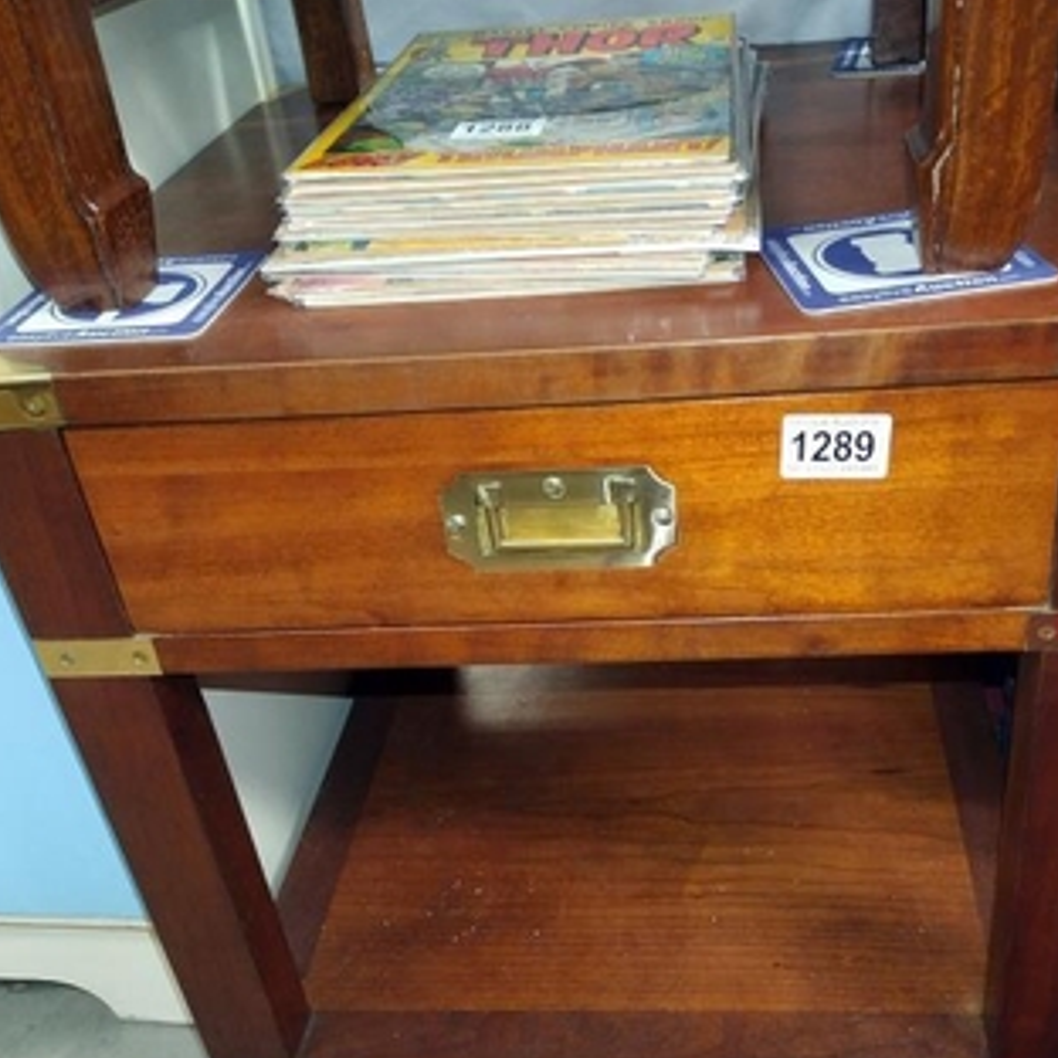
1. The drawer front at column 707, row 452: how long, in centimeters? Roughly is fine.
about 35 centimeters
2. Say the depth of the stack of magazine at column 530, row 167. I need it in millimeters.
about 598 millimeters
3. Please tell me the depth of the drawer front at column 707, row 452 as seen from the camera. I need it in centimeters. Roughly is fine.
about 58 centimeters
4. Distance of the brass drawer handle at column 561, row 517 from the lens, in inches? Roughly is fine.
about 24 inches
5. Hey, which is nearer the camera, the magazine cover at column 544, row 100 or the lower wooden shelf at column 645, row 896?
the magazine cover
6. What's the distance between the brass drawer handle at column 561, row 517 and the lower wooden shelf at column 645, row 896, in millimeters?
about 311 millimeters
